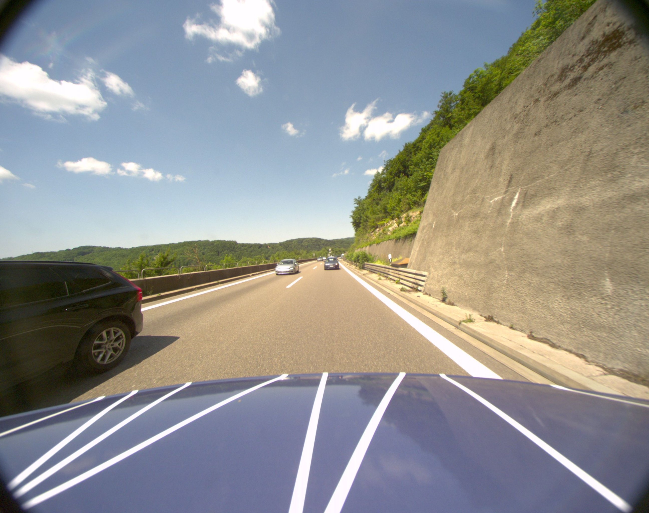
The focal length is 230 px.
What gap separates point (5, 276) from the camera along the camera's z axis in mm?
2799

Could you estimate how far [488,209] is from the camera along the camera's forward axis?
5.52m

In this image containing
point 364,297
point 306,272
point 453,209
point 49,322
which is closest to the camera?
point 49,322

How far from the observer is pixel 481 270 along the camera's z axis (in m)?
5.19

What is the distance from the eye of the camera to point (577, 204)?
3417 mm

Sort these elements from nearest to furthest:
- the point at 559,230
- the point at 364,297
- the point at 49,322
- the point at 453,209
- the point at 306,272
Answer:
the point at 49,322 → the point at 559,230 → the point at 453,209 → the point at 364,297 → the point at 306,272

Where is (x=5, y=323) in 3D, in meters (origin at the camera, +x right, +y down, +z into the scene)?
(-3.40, 0.69, 2.42)

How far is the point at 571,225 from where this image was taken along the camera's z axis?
3.43m

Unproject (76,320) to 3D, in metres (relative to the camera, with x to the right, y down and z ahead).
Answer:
(-3.28, 0.80, 3.00)

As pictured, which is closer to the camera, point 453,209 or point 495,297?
point 495,297

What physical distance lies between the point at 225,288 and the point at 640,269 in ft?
46.9

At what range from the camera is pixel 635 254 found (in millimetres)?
2641

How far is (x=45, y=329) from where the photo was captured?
2.64m

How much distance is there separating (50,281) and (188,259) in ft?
64.5

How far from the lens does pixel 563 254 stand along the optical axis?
11.3ft

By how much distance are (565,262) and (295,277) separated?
16.2 metres

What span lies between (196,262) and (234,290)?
11.2m

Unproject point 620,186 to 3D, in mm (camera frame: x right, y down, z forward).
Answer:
(3797, -934, 2933)

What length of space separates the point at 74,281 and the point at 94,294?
1.89 feet

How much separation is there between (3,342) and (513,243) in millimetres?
7343

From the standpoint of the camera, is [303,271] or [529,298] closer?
[529,298]

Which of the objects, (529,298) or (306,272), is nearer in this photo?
(529,298)

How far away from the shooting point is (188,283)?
12.3 meters
